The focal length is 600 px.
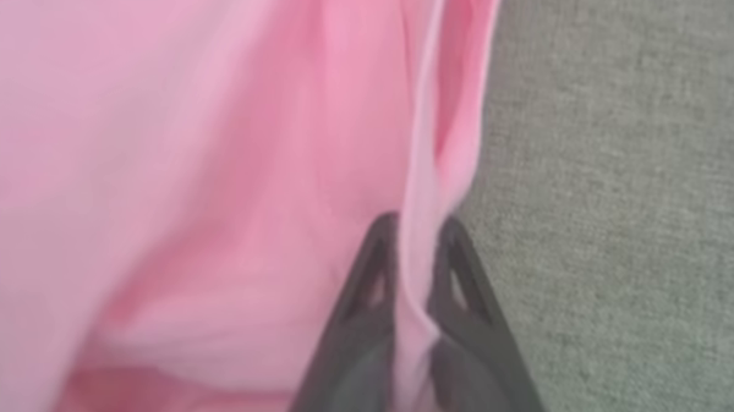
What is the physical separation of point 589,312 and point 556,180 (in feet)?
0.089

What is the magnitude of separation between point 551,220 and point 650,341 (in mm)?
29

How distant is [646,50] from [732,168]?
0.102ft

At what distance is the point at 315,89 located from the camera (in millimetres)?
124

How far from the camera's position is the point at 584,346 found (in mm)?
114

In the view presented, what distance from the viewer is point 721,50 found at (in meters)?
0.126

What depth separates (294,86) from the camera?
124 millimetres

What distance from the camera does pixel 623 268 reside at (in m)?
0.116

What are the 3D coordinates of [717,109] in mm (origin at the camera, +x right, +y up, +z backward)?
(74, 20, -122)

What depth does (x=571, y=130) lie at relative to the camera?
12.6 centimetres

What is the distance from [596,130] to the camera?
0.125 m

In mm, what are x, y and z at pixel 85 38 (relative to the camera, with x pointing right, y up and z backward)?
(-63, 38, -137)

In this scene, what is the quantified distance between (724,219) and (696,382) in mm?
32

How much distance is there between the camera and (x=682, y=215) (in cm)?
11.7

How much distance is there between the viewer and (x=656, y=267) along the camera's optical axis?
0.115 meters

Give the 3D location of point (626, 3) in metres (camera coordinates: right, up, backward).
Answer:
(0.059, 0.046, -0.133)
